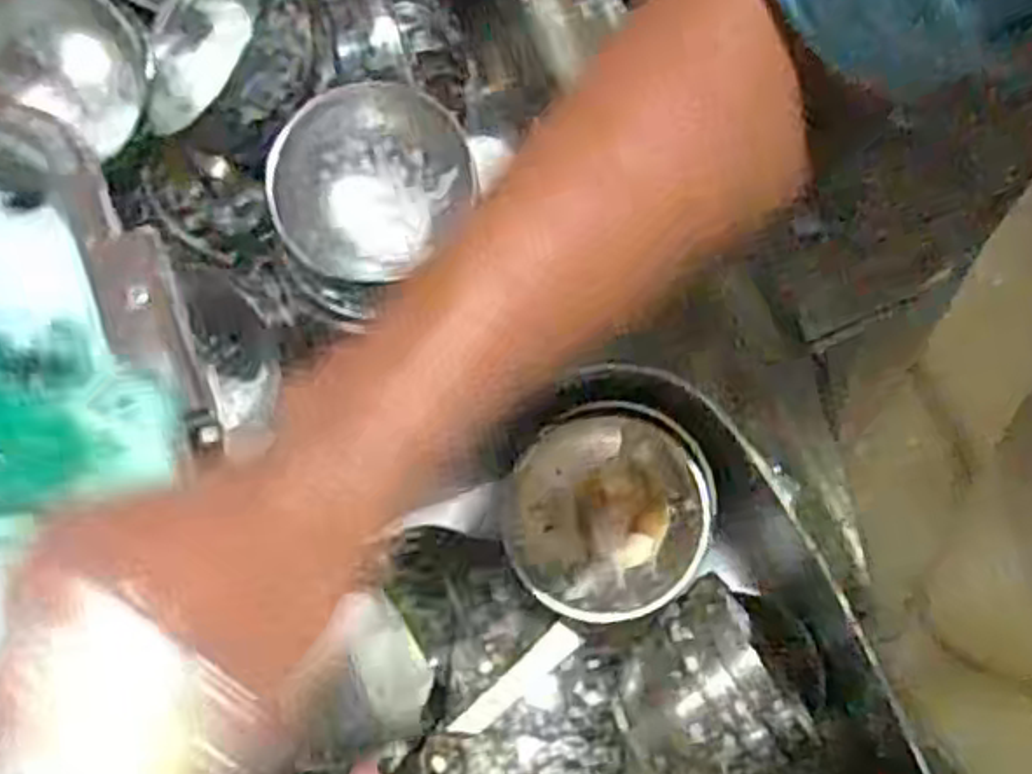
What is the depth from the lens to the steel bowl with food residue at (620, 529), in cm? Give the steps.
Edge pixels: (606, 403), (606, 629)
Physical span across the line of sight ≈ 12.8 cm
Apparent span = 629 − 403 = 226 px
Focal length ≈ 1120 px
Distance = focal length × physical span ÷ apparent span = 1120 × 12.8 ÷ 226 = 63.4 cm
